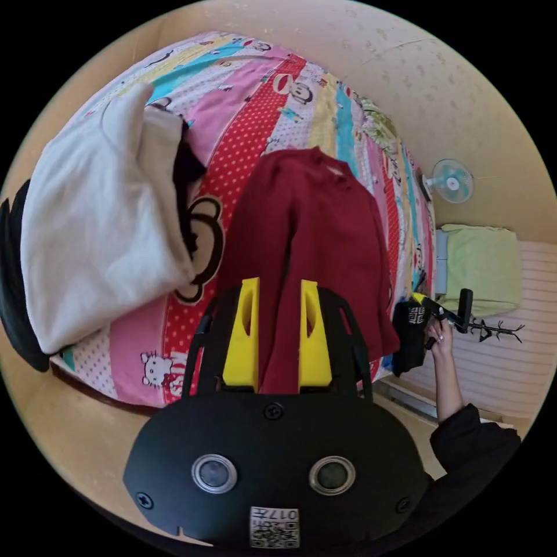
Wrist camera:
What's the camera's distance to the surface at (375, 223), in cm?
About 51.0 centimeters.

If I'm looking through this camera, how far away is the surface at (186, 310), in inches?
About 10.9 inches.

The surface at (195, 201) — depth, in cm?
About 27.3 centimeters.

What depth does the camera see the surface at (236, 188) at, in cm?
About 30.5 centimeters.

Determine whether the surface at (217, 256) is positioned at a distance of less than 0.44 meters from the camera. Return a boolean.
True

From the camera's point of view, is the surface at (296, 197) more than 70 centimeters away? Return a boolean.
False

